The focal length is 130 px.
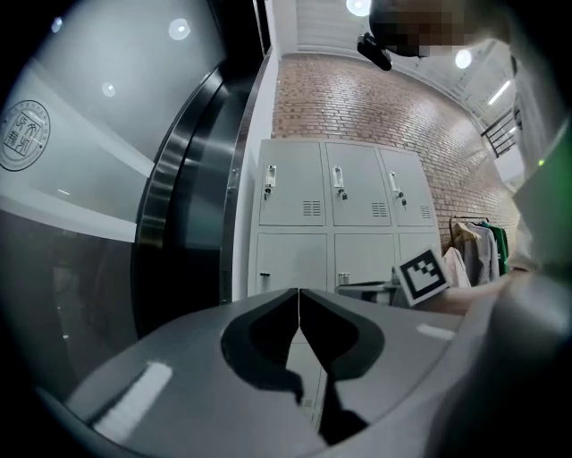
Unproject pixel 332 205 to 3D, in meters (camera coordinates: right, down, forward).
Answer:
(0.184, -0.093, 0.530)

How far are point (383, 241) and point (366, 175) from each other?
1.029ft

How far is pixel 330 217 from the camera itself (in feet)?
1.689

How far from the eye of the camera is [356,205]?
523 millimetres

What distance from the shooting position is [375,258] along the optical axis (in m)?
0.452

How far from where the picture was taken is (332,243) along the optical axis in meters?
0.485

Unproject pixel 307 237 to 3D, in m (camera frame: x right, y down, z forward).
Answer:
(0.075, 0.035, 0.498)

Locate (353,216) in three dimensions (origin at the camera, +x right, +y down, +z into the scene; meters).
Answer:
(0.268, -0.045, 0.509)

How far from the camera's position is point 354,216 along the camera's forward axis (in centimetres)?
50.9

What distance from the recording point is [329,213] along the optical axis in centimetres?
52.0

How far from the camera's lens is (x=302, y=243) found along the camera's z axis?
0.492 meters

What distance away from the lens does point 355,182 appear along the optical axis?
55.4cm

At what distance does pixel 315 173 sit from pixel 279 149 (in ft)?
0.765

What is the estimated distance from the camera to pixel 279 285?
1.491 ft
